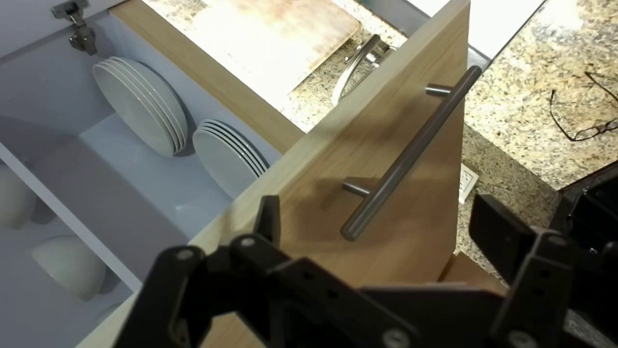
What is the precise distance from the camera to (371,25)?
111.3 cm

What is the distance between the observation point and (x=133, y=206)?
805 mm

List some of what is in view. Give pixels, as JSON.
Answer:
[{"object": "bar", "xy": [411, 154]}]

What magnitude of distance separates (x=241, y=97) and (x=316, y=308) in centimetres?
61.8

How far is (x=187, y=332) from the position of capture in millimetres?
88

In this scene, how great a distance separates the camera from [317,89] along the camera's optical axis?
41.63 inches

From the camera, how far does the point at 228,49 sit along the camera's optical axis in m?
1.021

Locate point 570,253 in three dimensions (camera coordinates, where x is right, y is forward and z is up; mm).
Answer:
(81, 111, -25)

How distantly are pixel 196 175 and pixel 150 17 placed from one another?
1.160ft

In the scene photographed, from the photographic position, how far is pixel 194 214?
0.820m

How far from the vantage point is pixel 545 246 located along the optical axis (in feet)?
0.377

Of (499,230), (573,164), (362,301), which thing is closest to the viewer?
(362,301)

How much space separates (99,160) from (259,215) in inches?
33.41

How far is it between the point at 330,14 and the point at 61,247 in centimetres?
94.8

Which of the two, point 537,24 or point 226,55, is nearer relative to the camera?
point 537,24

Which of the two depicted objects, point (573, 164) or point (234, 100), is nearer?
point (234, 100)

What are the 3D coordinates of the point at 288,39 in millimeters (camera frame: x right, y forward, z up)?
(-68, 1061, 405)

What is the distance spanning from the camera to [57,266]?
1.941ft
